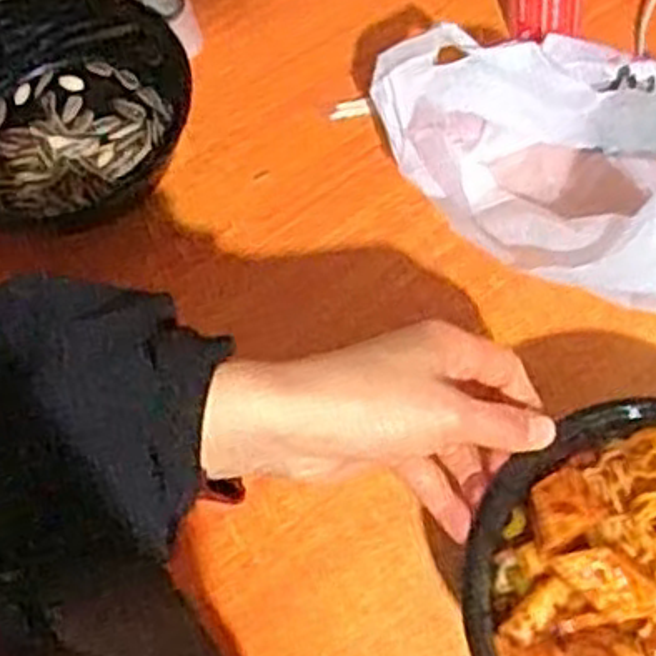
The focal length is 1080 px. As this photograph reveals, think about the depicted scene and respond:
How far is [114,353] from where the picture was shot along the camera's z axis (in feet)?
1.425

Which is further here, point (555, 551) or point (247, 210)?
point (247, 210)

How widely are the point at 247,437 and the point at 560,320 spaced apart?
0.811ft

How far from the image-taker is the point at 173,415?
0.442 metres

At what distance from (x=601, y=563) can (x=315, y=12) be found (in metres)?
0.437

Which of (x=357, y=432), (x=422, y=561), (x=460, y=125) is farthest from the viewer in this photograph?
(x=460, y=125)

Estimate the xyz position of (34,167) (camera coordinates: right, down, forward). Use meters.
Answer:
(-0.191, -0.106, 0.723)

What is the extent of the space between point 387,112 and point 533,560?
0.267 m

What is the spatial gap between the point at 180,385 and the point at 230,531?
18.4 centimetres

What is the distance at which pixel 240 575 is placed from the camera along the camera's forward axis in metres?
0.597

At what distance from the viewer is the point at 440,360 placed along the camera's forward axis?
0.472 meters

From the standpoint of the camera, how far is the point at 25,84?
740mm

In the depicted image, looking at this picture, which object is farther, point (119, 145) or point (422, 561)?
point (119, 145)

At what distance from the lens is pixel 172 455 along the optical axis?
1.459ft

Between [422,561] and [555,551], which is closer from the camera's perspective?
[555,551]

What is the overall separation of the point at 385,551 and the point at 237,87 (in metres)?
0.328

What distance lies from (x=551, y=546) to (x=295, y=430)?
5.25 inches

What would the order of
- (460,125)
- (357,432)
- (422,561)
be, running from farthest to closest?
(460,125)
(422,561)
(357,432)

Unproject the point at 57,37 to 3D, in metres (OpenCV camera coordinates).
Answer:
(-0.182, -0.197, 0.738)

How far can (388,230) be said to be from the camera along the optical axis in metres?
0.665

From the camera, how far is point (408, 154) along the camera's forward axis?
617 millimetres

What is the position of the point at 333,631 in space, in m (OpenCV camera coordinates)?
(0.004, 0.159, 0.583)

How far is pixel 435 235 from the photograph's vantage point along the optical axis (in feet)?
2.143
